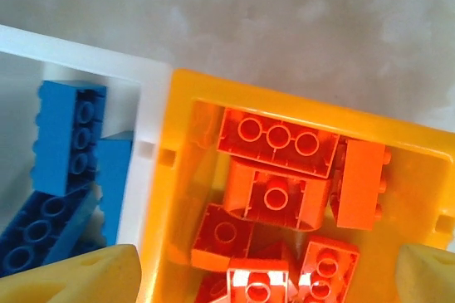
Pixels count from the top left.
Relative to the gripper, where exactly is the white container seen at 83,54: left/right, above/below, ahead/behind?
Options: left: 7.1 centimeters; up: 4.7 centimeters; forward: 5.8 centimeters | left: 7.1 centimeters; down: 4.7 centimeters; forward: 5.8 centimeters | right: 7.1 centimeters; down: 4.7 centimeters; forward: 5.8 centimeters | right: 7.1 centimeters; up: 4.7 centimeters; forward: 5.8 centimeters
left: 7.1 centimeters; up: 4.7 centimeters; forward: 5.8 centimeters
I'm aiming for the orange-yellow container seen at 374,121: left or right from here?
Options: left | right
right
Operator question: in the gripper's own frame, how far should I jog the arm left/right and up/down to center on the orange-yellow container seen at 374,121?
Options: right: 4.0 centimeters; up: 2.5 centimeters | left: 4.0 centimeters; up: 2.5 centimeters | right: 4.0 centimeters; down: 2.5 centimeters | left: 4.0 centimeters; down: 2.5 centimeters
right: 4.0 centimeters; up: 2.5 centimeters
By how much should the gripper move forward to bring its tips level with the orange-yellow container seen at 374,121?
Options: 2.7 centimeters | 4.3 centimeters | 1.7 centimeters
4.3 centimeters
